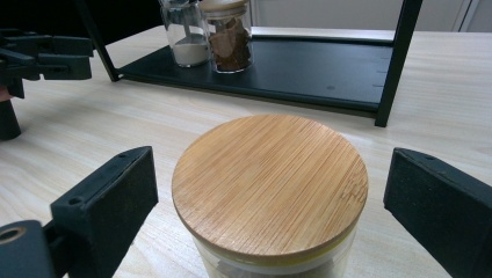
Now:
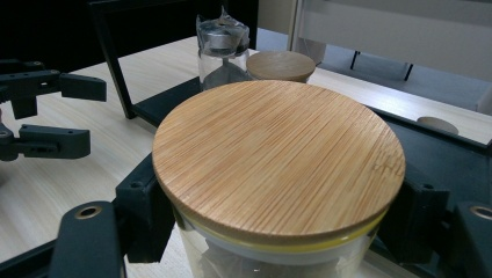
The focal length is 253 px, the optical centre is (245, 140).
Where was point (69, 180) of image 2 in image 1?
[76, 120]
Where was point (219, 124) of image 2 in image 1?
moved
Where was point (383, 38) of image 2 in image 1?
[334, 12]
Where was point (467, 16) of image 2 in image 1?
out of view
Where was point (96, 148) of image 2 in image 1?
[93, 101]
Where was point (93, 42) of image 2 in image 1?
hidden
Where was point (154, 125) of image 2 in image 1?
[137, 78]
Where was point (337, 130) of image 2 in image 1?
moved
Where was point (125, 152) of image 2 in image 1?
[117, 98]
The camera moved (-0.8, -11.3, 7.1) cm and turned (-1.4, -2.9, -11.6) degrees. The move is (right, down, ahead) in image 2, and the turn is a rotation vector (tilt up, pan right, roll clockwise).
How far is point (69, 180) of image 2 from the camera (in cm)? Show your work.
In image 1: (76, 120)
Lens distortion: small
Corrected for the turn = (76, 120) rotated by (1.4, 2.9, 11.6) degrees = (101, 83)
Shift in y = 83 - 180 = -97 px
Pixels from centre = 83 - 140 = -57 px
Depth = (focal length × move down - pixels from centre × move ahead) / shift = (253 × (-11.3) - (-57) × 7.1) / (-97) = (-2858.9 - (-404.7)) / (-97) = -2454.2 / (-97) = 25.3 cm
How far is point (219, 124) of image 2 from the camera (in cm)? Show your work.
In image 1: it moved, so can't triangulate
Estimated depth ≈ 6.5 cm
